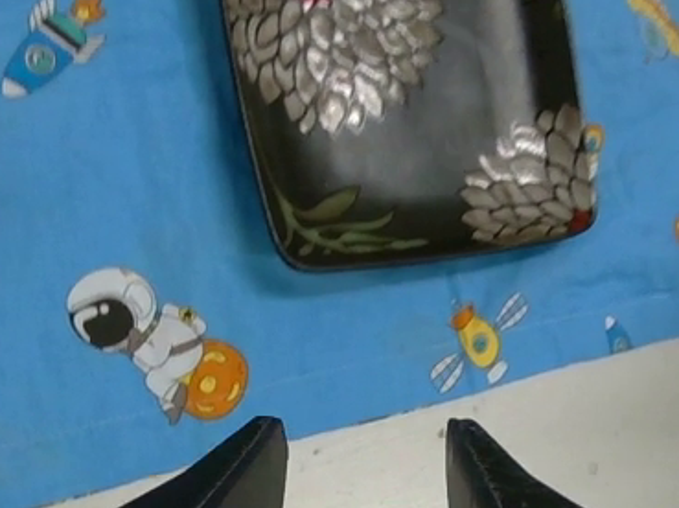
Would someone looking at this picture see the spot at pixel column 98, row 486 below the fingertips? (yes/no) Yes
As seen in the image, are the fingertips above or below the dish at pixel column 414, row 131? Below
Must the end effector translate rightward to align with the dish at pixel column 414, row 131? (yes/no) Yes
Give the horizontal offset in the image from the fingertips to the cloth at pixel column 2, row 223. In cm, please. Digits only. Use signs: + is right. -14.8
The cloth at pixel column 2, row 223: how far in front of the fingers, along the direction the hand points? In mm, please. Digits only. 138
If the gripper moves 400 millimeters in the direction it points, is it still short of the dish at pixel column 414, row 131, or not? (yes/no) No
